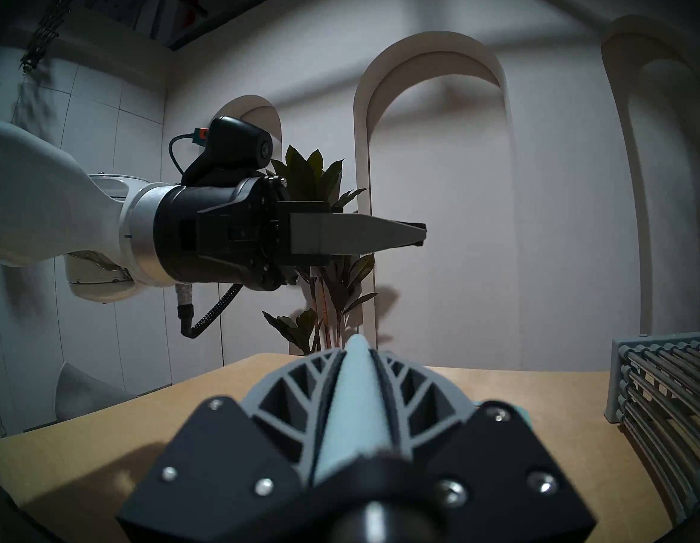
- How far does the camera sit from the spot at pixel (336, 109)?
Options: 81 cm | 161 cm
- 161 cm
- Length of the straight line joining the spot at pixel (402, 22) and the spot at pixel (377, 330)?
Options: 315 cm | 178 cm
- 178 cm
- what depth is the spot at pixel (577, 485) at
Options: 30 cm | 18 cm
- 18 cm
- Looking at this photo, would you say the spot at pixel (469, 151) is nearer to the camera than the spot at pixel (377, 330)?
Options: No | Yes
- Yes
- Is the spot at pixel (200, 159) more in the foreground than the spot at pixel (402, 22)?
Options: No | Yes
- Yes
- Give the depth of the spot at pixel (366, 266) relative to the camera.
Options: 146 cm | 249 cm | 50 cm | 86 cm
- 146 cm
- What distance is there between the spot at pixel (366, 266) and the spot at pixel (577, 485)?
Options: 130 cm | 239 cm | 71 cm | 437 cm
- 130 cm
